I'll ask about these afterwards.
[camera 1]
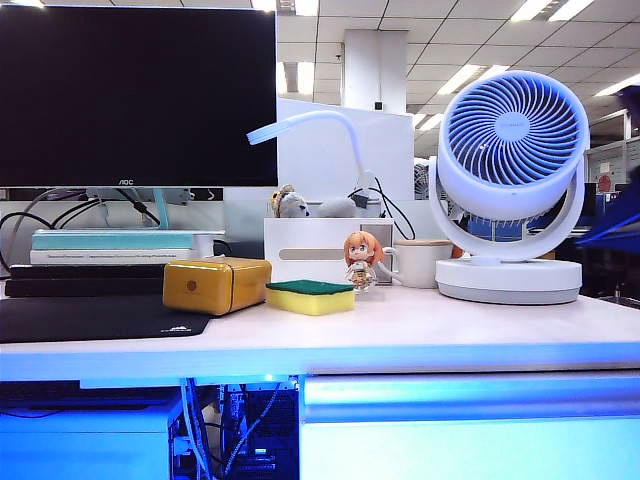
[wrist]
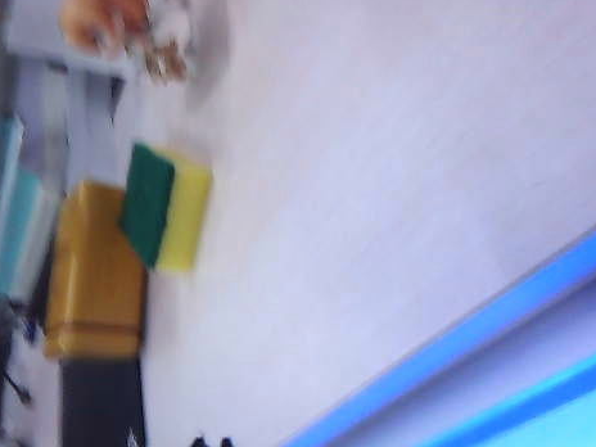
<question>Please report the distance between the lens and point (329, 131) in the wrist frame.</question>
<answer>It's about 10.2 in away.</answer>
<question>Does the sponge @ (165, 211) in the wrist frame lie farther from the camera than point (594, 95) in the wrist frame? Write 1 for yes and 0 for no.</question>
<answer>1</answer>
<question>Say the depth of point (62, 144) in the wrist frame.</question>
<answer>25.3 in.</answer>
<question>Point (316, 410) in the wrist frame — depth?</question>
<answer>9.6 in.</answer>
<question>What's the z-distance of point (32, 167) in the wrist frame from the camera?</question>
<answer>24.4 in.</answer>
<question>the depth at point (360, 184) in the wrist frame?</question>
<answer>About 9.2 in.</answer>
